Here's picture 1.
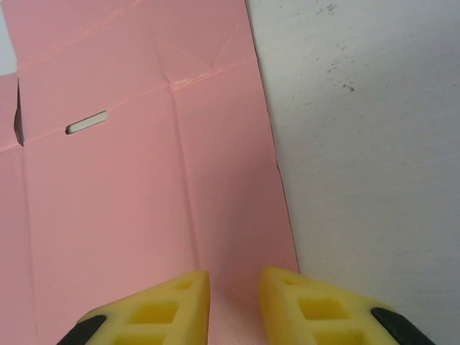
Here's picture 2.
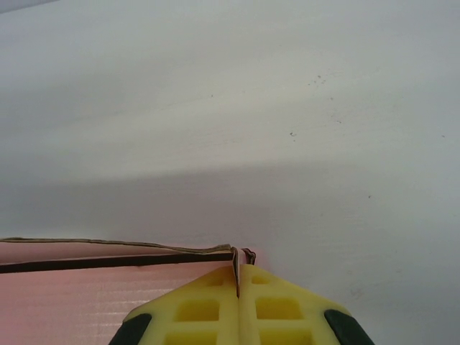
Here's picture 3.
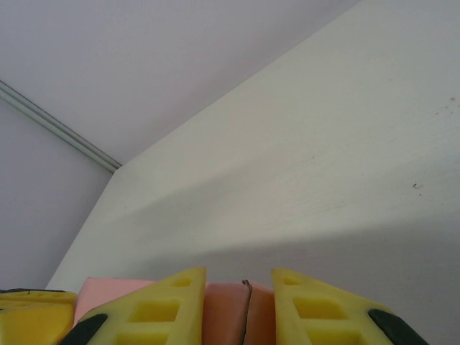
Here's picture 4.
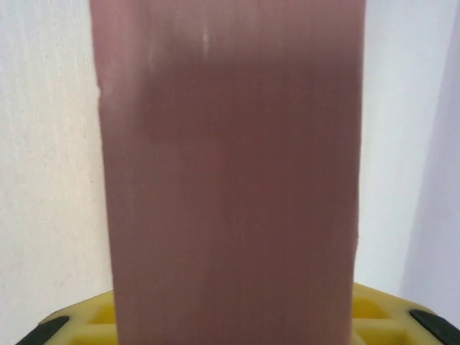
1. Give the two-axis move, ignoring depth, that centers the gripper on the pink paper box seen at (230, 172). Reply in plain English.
0 centimeters to the left and 5 centimeters up in the gripper frame.
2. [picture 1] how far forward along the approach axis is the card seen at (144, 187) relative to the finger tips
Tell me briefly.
Approx. 3 centimeters.
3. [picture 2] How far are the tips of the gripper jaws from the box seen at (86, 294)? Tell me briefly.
18 centimeters away.
